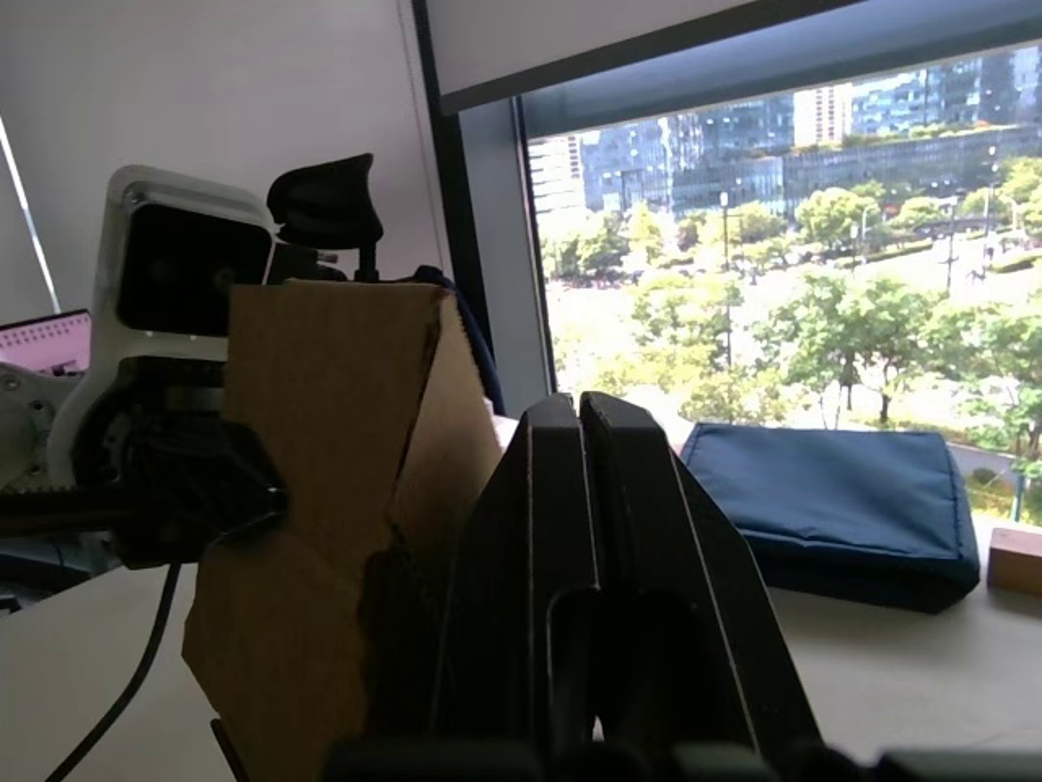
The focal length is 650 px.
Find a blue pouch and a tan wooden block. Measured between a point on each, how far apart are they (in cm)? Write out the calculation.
Blue pouch: pixel (831, 507), depth: about 44.4 cm
Tan wooden block: pixel (1013, 559), depth: about 40.5 cm
Gap across the image: about 10.0 cm
Depth gap = 44.4 - 40.5 = 3.9 cm
Distance = sqrt(gap across the image^2 + depth gap^2) = sqrt(10.0^2 + 3.9^2) = 10.7 cm
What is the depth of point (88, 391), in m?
0.188
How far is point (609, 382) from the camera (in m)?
1.270
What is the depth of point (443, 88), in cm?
103.9
